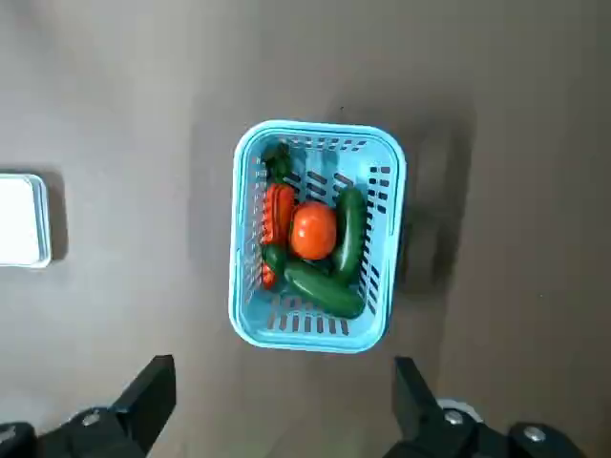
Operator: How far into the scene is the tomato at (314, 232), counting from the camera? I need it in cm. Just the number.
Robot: 51
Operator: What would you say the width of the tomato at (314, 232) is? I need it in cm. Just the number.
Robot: 6
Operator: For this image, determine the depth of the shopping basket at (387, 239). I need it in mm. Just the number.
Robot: 442
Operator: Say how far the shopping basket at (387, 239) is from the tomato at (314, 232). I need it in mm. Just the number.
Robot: 111
